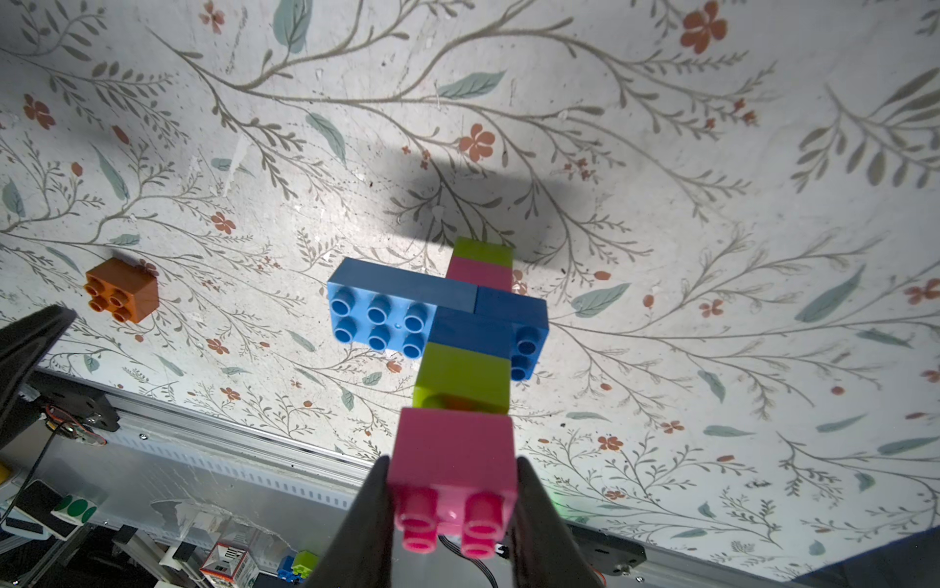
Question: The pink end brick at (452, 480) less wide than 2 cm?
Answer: nope

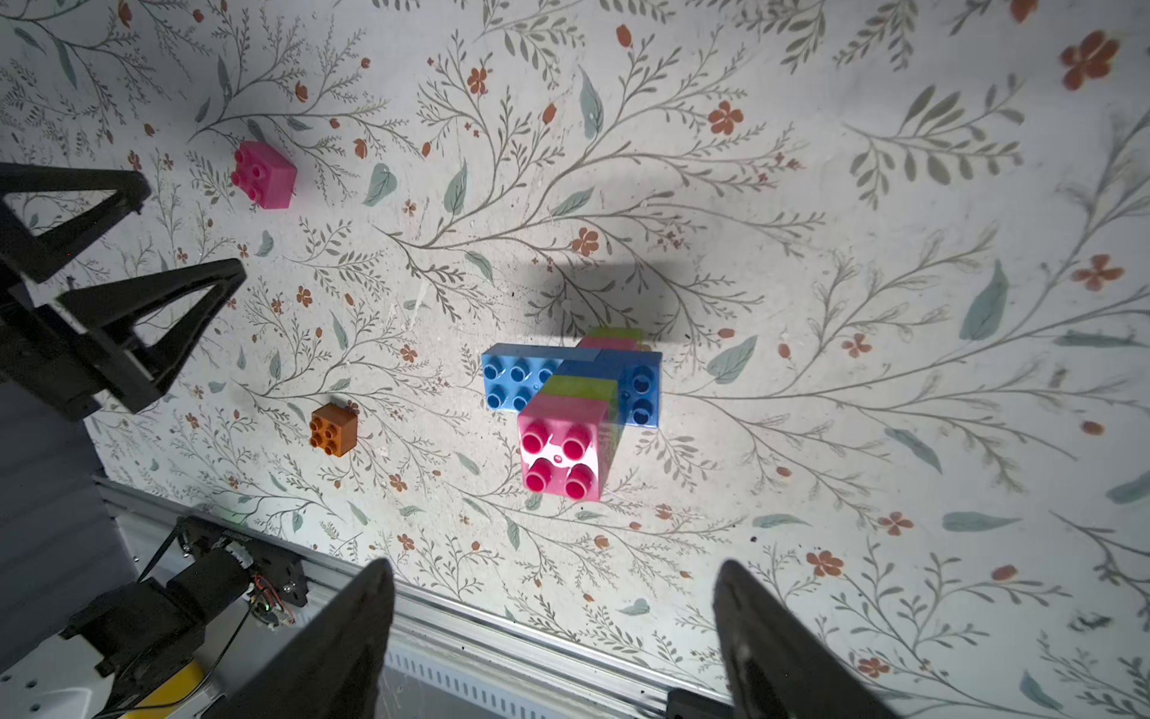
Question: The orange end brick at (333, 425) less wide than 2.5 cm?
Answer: nope

